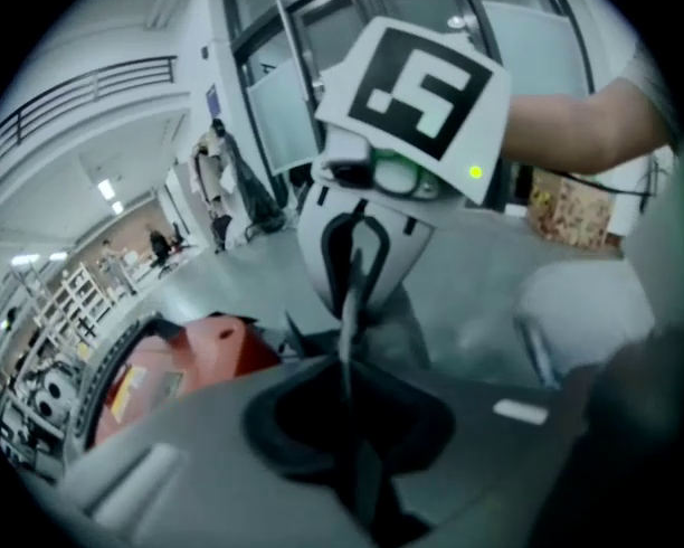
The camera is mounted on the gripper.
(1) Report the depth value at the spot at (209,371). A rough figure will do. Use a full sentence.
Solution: Along the camera's viewing axis, the spot at (209,371) is 8 centimetres out.
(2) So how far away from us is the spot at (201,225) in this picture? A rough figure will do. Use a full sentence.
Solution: Relative to the camera, the spot at (201,225) sits at a depth of 216 centimetres.
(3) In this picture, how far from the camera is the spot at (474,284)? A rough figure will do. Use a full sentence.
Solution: In this image, the depth of the spot at (474,284) is roughly 59 centimetres.
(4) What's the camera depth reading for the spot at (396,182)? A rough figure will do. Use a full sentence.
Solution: The distance from the camera to the spot at (396,182) is 9 centimetres.
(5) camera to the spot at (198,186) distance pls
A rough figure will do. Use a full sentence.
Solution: The scene depth at the spot at (198,186) is 166 centimetres.
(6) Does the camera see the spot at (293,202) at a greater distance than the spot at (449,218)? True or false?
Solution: true
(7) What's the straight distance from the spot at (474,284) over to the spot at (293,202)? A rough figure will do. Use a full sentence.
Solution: The segment joining the spot at (474,284) and the spot at (293,202) has a length of 152 centimetres.
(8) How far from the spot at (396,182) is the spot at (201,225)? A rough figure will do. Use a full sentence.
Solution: Measured point to point, the spot at (201,225) and the spot at (396,182) are 315 centimetres apart.
